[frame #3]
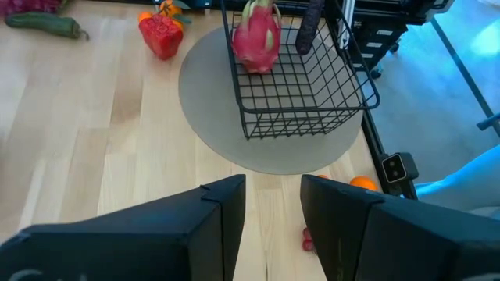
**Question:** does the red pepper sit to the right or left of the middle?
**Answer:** left

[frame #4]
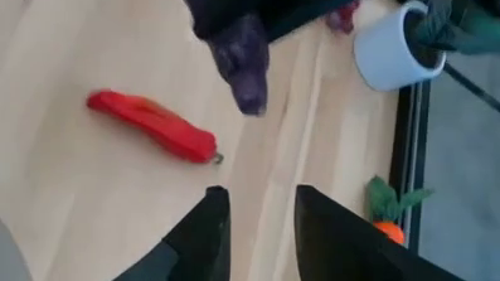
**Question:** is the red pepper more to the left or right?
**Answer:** left

